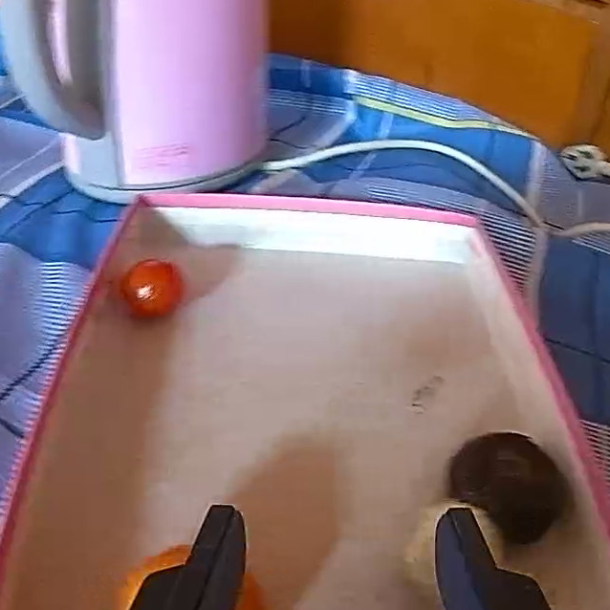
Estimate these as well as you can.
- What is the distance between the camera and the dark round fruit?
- Maybe 192 mm.
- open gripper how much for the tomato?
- Something like 29 mm.
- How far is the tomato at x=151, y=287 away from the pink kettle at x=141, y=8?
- Somewhere around 163 mm.
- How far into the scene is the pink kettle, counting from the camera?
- Estimated at 264 mm.
